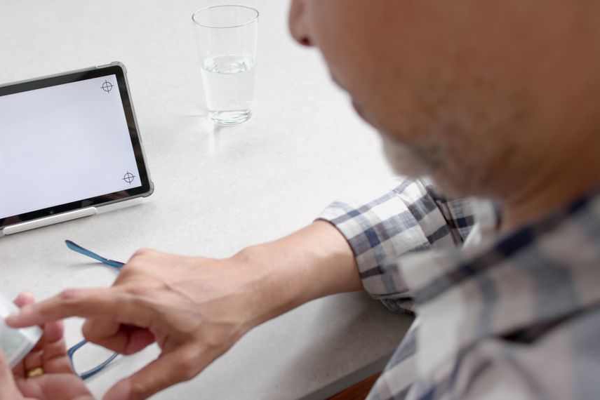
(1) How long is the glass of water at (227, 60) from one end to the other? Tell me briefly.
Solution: 13.0 centimeters, roughly.
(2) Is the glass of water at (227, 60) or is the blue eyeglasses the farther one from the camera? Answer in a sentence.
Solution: That's the glass of water.
